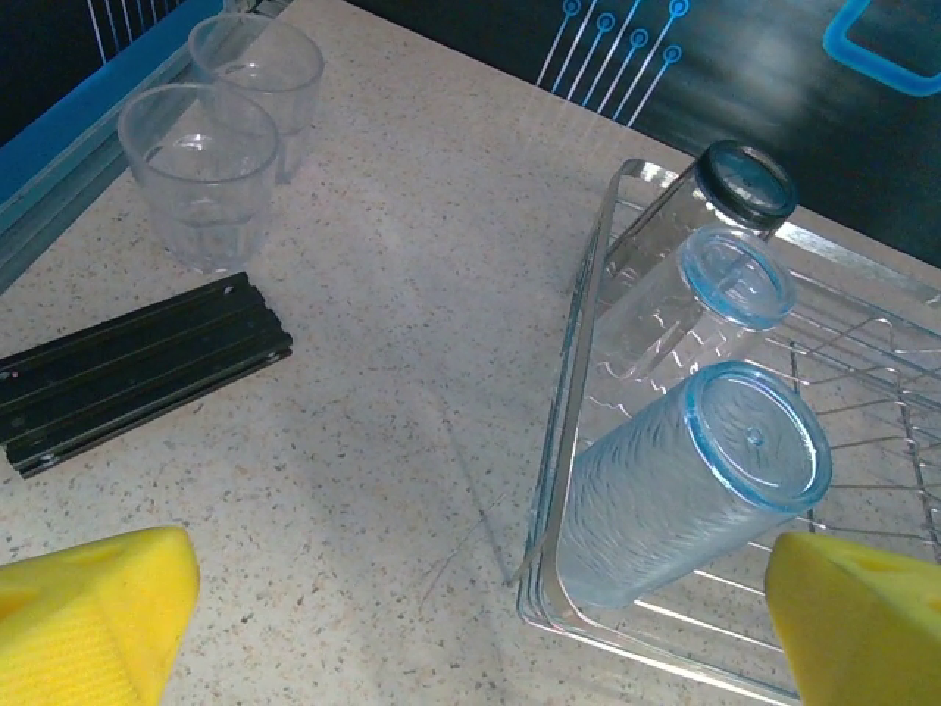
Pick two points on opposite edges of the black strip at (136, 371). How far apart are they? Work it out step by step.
Actual span ~ 6.1 cm
Edge pixels: (113, 320), (157, 416)
Span in the image = sqrt((157 - 113)**2 + (416 - 320)**2) = 106 px
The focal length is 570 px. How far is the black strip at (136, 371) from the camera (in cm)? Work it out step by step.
Depth = focal length * actual span / span in the image = 570 * 6.1 / 106 = 32.8 cm
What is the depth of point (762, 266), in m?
0.289
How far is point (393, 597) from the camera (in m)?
0.307
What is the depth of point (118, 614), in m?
0.075
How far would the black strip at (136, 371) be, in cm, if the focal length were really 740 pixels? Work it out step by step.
Depth = focal length * actual span / span in the image = 740 * 6.1 / 106 = 42.6 cm
